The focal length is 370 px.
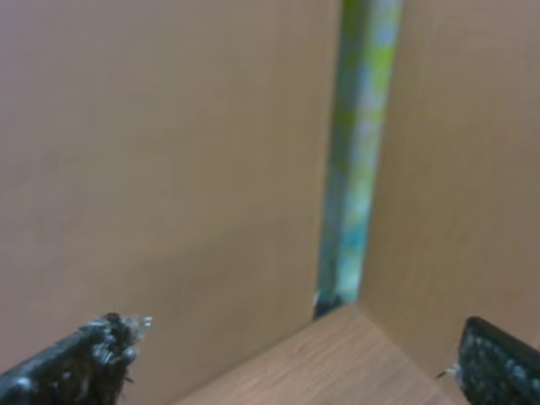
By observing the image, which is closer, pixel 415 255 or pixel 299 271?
pixel 415 255

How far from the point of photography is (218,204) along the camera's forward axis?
0.339 metres

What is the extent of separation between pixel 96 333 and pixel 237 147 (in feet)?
0.826

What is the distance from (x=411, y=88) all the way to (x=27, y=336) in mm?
389

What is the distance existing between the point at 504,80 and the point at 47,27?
30.6cm

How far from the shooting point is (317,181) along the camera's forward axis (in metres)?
0.394

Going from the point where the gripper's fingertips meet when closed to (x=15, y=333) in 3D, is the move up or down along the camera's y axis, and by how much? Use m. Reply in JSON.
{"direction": "down", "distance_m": 0.065}

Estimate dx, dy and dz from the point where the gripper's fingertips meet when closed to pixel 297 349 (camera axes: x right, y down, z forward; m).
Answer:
(0.029, 0.158, 0.383)

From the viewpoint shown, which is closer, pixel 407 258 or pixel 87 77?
pixel 87 77

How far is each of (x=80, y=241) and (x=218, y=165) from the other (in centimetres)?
12.1

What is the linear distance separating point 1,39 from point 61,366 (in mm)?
213

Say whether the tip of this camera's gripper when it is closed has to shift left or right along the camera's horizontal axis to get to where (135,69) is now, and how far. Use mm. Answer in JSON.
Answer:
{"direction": "left", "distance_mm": 97}

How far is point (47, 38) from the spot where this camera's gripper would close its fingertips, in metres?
0.225

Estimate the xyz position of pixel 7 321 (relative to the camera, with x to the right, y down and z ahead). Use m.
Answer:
(-0.194, 0.088, 0.286)

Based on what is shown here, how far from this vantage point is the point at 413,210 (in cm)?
38.6

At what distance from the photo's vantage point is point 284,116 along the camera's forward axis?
33.1 cm

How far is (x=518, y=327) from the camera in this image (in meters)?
0.316

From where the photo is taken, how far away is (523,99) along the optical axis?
25.2 centimetres

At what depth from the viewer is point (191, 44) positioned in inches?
10.29

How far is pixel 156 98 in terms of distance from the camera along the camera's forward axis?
0.875ft

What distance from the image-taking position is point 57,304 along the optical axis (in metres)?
0.300

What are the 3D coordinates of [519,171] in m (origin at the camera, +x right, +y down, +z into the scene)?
(0.197, -0.025, 0.271)

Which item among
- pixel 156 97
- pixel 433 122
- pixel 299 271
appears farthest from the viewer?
pixel 299 271

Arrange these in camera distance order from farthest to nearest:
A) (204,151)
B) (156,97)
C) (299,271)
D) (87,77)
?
(299,271) > (204,151) > (156,97) > (87,77)

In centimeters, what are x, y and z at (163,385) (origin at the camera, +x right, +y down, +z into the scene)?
(-11.5, 20.0, 40.8)

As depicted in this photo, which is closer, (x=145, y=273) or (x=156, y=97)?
(x=156, y=97)

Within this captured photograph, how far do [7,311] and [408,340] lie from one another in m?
0.427
